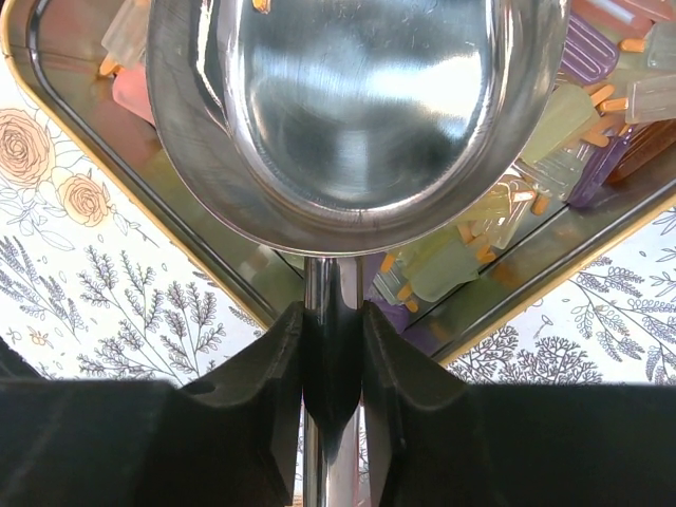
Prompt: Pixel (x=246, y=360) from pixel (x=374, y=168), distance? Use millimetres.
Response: 66 mm

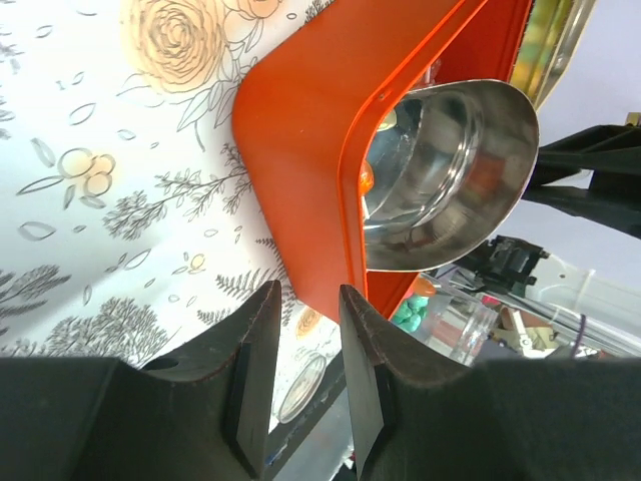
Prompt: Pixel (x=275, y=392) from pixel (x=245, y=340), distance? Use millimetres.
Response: 262 mm

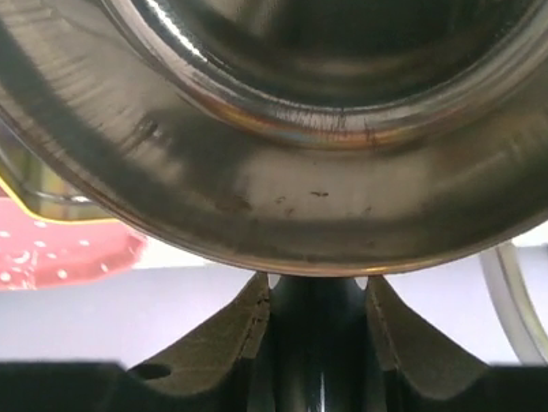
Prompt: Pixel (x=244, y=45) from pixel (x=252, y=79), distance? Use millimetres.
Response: 7 mm

